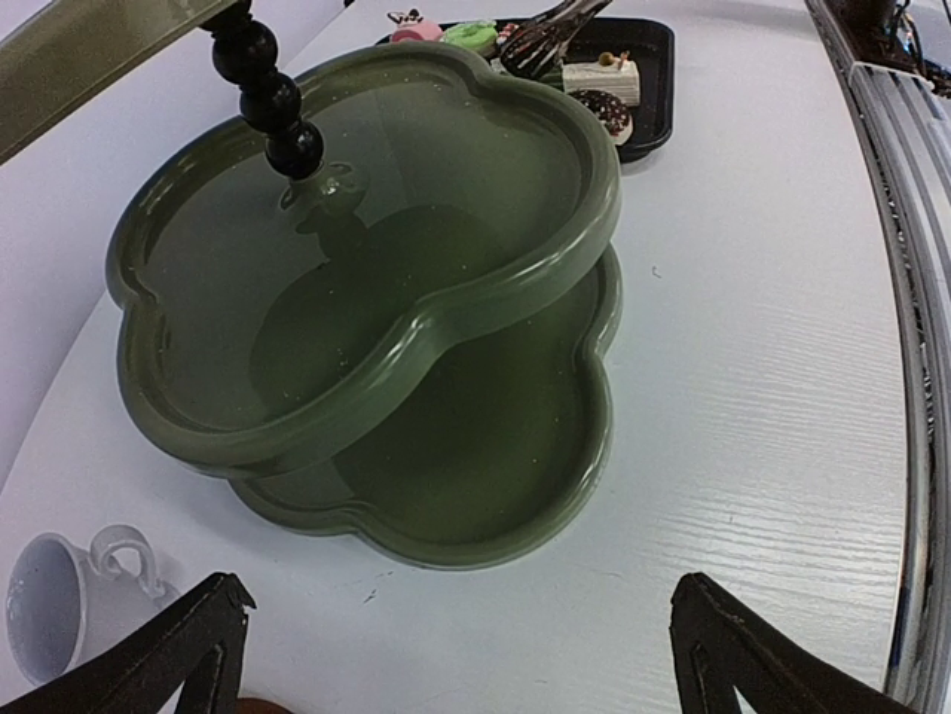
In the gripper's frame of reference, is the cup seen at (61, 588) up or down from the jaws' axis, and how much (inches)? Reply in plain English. Move the gripper 5.3 in down.
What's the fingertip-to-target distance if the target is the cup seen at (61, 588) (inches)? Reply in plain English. Something like 11.2 in.
